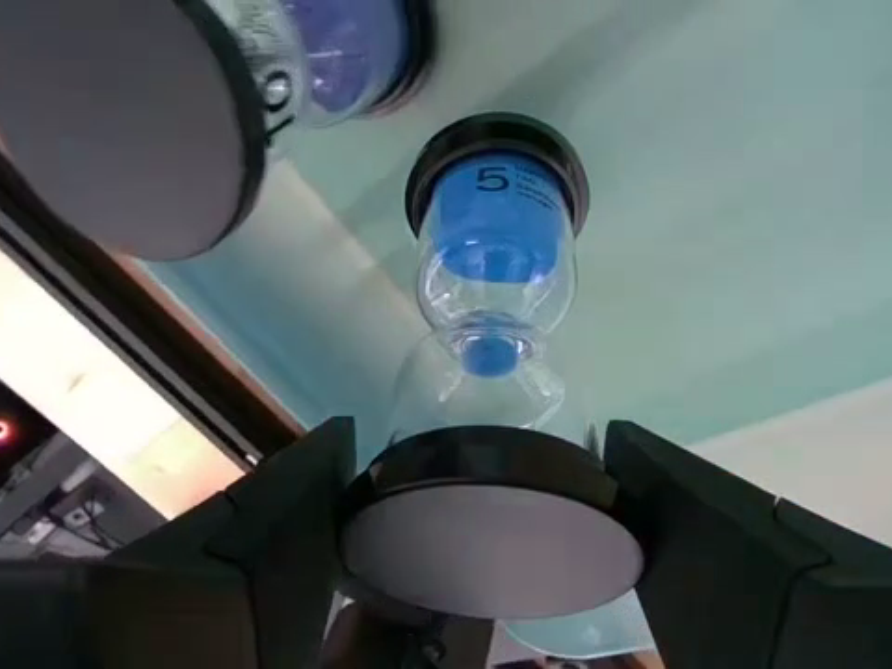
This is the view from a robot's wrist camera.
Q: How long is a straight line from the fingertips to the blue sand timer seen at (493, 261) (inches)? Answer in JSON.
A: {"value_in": 1.5}
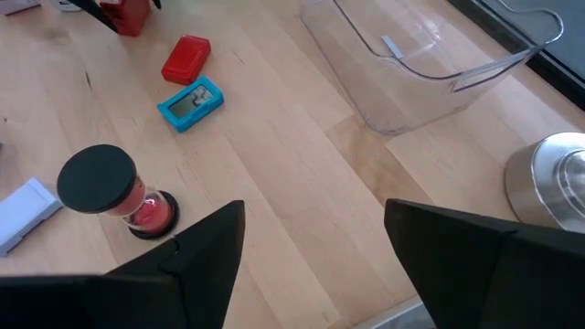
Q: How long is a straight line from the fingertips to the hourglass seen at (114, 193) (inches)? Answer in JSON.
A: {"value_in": 5.6}
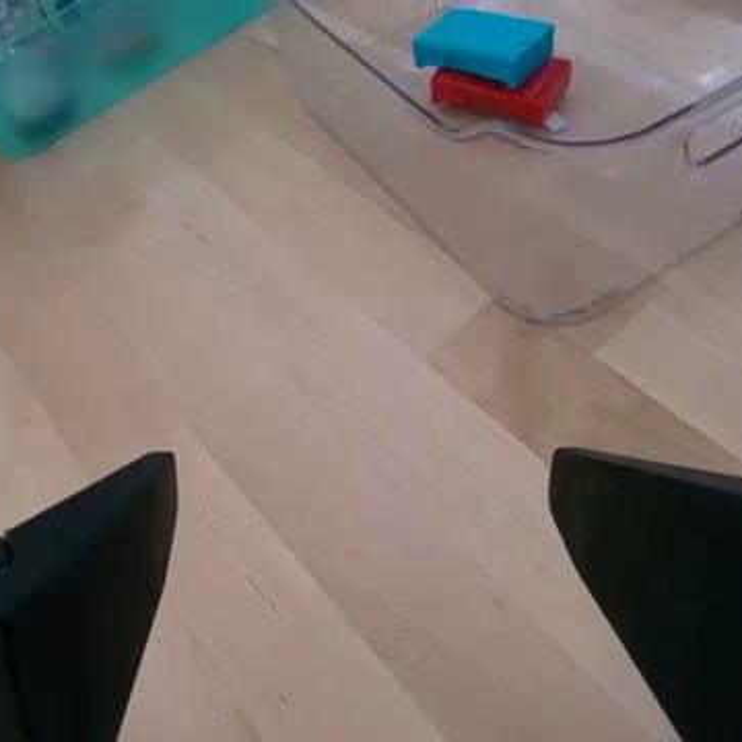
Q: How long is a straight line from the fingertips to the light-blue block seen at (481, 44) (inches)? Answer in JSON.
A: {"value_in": 11.4}
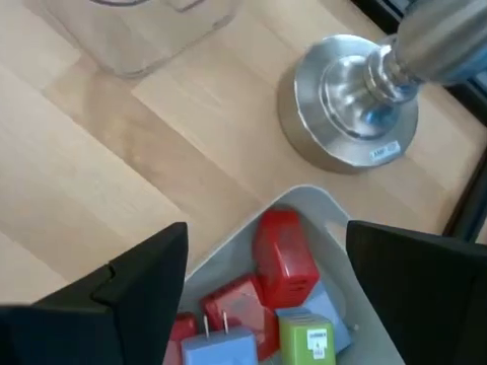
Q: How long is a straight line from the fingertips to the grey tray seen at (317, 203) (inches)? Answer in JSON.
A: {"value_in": 4.8}
